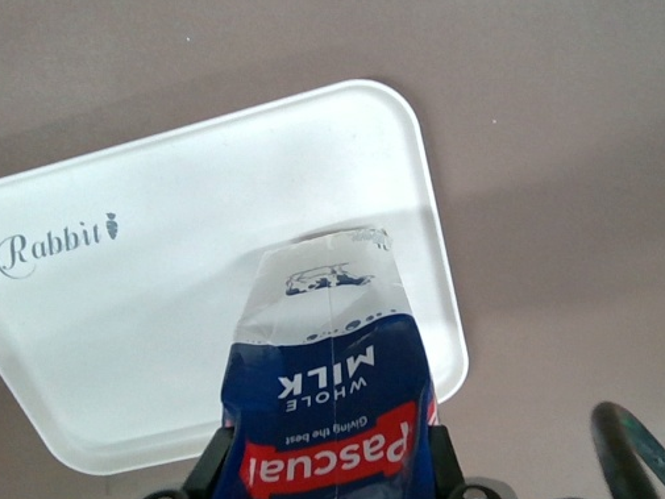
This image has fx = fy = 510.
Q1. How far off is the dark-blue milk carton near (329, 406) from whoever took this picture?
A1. That's 155 mm.

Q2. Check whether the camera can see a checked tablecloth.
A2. no

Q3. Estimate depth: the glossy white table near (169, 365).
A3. I'd need a view that shows the glossy white table, and this one doesn't.

